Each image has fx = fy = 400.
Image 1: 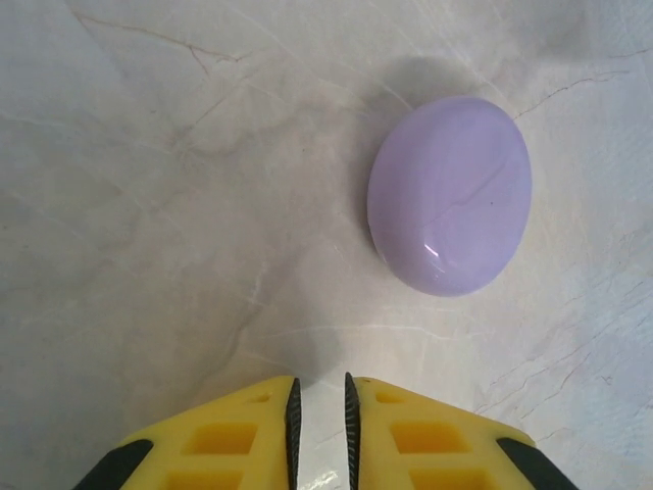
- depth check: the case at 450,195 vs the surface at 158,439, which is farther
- Farther: the case at 450,195
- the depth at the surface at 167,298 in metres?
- 0.077 m.
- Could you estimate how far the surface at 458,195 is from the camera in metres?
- The camera is 0.090 m from the surface at 458,195.
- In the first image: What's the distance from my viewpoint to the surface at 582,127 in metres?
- The depth is 0.155 m.
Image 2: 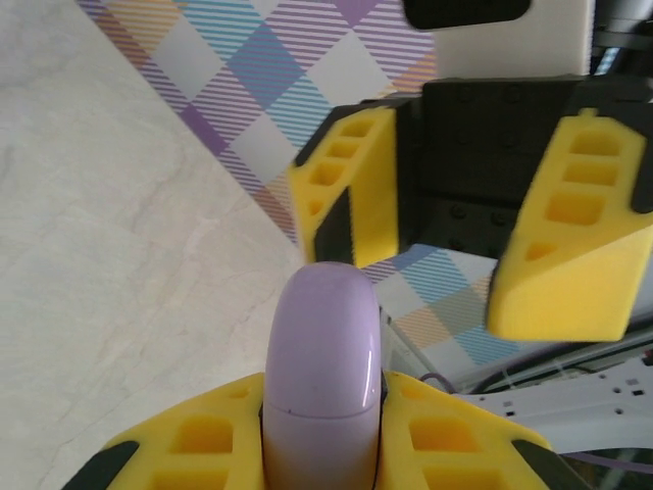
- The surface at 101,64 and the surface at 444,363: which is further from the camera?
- Farther: the surface at 444,363
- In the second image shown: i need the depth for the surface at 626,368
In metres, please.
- The camera is 0.358 m from the surface at 626,368.
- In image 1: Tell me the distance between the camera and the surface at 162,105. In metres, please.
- Looks like 0.071 m.
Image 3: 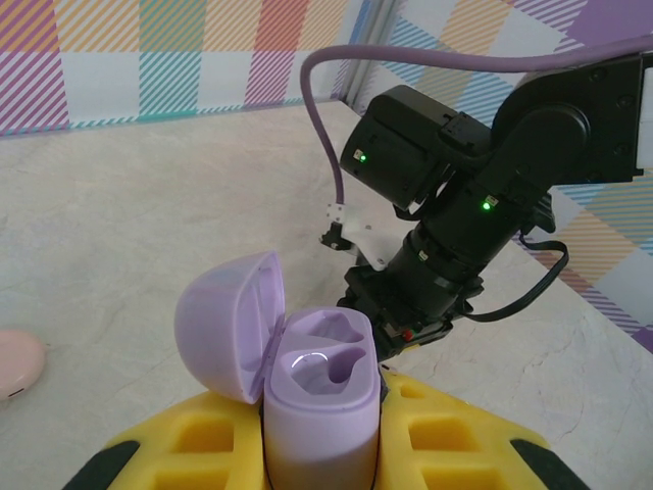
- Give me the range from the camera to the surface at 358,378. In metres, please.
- Depth: 0.070 m.
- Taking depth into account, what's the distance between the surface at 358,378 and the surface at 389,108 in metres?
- Somewhere around 0.221 m.
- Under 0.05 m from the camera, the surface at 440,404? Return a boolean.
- False
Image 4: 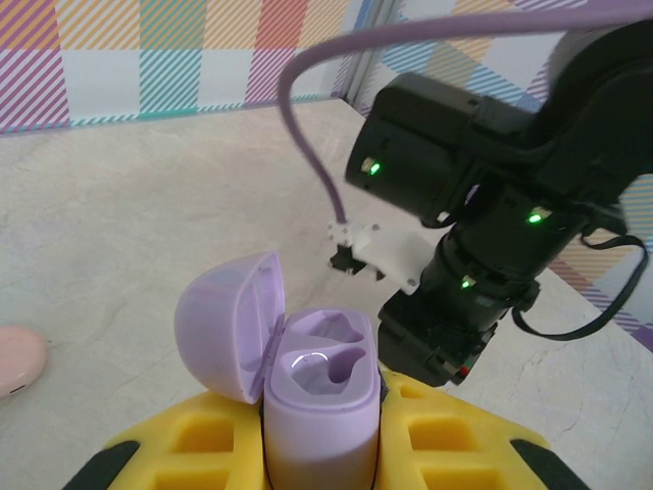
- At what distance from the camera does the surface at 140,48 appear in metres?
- Depth: 0.494 m.
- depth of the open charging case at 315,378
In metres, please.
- Roughly 0.076 m.
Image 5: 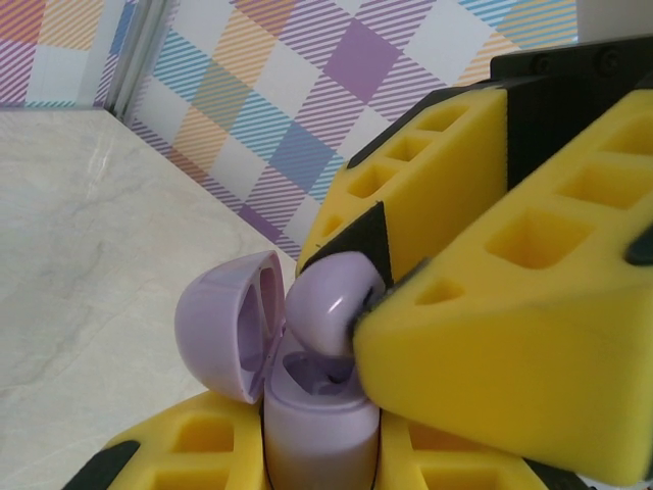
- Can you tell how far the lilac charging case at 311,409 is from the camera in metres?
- That's 0.060 m.
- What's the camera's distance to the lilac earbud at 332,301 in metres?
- It's about 0.061 m away.
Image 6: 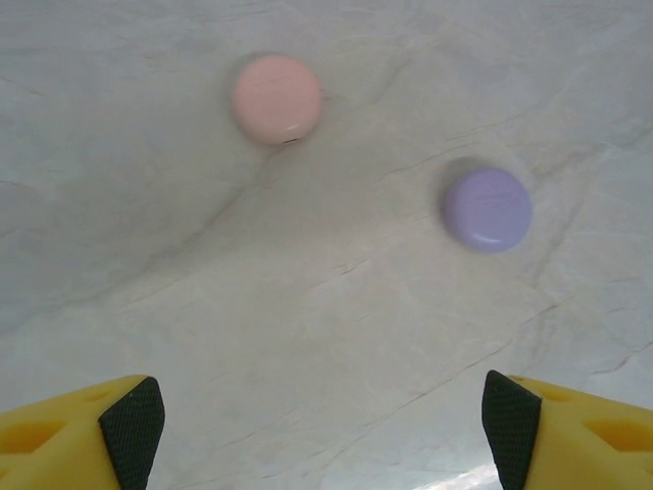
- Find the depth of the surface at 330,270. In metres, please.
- About 0.227 m.
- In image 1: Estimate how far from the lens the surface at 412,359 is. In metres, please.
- Roughly 0.120 m from the viewpoint.
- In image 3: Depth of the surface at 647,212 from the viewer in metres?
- Its depth is about 0.548 m.
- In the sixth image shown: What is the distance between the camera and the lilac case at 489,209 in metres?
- Roughly 0.230 m from the viewpoint.
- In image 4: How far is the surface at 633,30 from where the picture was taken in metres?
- Somewhere near 0.143 m.
